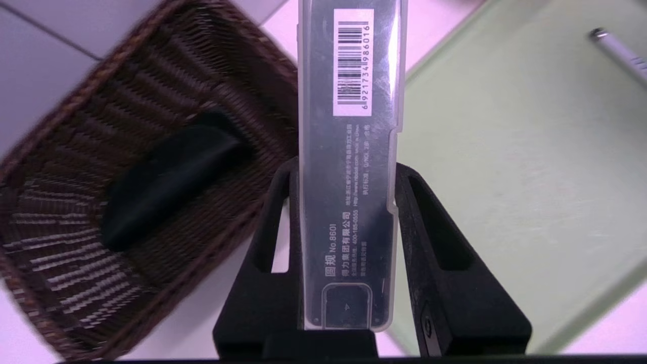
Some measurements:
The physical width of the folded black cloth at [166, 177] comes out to 6.4cm.
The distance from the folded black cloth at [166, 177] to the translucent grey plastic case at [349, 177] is 27.4cm.
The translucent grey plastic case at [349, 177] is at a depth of 9.3cm.
